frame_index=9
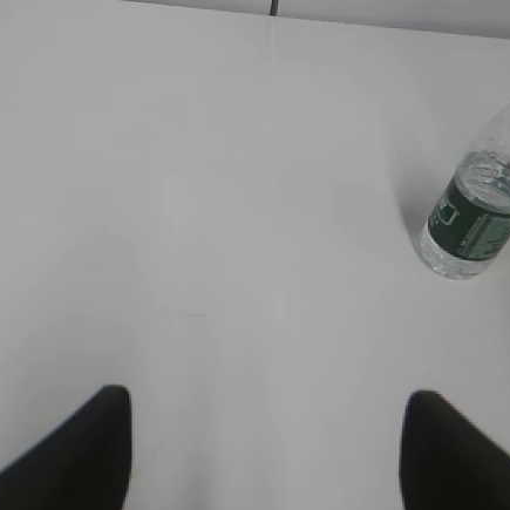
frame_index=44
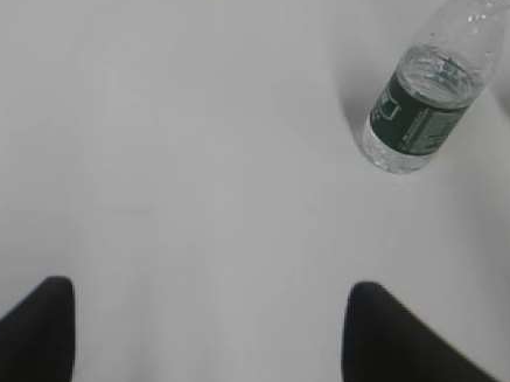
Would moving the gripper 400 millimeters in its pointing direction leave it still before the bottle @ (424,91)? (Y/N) N
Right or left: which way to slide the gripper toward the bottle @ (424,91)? Right
